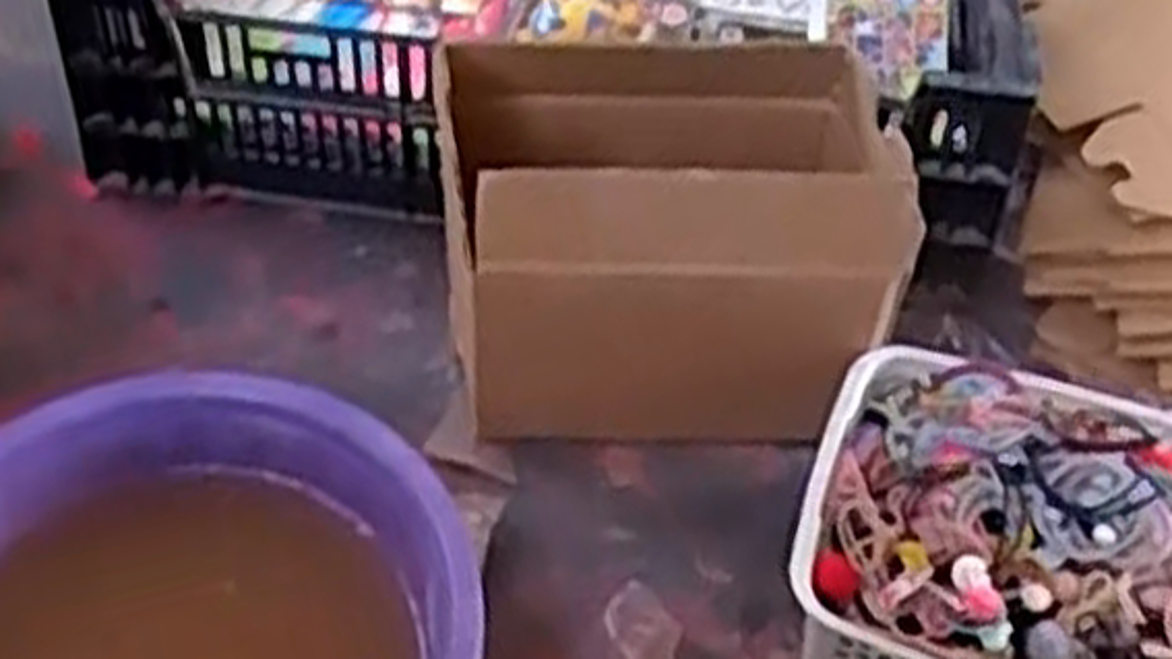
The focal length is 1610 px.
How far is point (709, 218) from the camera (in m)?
0.841
